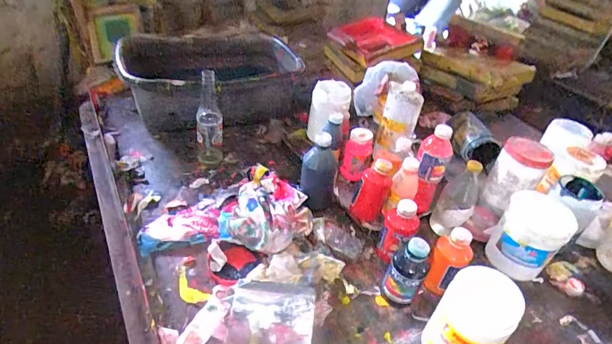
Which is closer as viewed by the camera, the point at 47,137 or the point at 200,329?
the point at 200,329

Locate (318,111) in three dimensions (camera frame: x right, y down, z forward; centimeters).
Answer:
(3.1, -15.2, 98.5)

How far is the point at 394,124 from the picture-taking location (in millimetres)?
933

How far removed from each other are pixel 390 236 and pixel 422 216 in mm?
181

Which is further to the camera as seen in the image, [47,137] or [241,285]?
[47,137]

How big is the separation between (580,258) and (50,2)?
2442 millimetres

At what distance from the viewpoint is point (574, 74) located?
1815mm

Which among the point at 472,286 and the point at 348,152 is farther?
the point at 348,152

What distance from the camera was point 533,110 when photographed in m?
1.928

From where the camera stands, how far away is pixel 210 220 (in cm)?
75.1

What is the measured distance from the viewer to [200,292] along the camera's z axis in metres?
0.649

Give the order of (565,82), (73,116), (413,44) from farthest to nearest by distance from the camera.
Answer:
(73,116) > (565,82) > (413,44)

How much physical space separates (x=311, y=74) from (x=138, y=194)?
815 mm

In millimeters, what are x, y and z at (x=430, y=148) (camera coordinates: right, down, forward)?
(249, -48, 786)

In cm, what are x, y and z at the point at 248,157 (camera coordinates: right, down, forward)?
(-14.4, -3.7, 97.8)

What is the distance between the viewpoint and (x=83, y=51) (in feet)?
6.668

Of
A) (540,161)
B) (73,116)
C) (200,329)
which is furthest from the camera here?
(73,116)

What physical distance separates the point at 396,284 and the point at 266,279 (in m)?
0.216

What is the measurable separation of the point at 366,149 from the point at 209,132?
0.354 m

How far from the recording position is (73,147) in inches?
86.85

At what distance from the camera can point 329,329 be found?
614 millimetres

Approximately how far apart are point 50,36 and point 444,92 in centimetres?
207.8

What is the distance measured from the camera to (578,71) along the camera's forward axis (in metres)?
1.797
